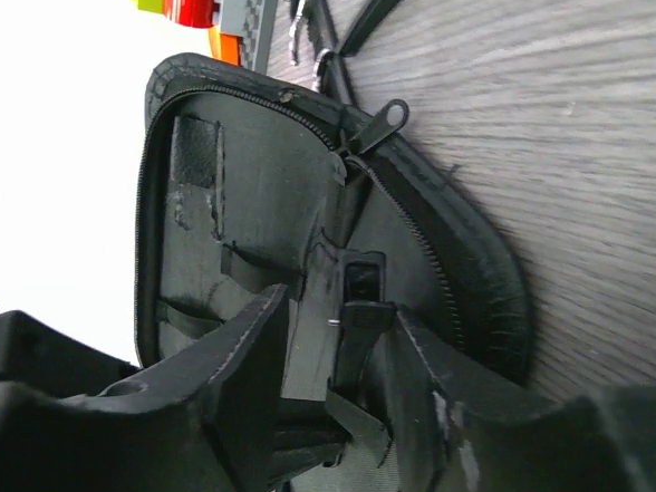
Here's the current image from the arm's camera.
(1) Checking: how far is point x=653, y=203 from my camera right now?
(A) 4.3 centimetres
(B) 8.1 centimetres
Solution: (B) 8.1 centimetres
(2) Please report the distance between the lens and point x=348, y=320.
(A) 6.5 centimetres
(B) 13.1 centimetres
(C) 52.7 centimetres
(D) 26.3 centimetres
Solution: (B) 13.1 centimetres
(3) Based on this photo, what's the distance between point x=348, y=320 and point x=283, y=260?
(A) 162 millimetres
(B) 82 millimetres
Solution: (B) 82 millimetres
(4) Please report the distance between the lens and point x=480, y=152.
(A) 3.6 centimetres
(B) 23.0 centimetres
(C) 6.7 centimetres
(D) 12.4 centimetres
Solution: (D) 12.4 centimetres
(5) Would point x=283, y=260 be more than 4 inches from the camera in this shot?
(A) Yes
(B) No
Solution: (A) Yes
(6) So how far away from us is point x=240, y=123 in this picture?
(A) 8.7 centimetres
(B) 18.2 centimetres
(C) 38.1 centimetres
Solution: (B) 18.2 centimetres
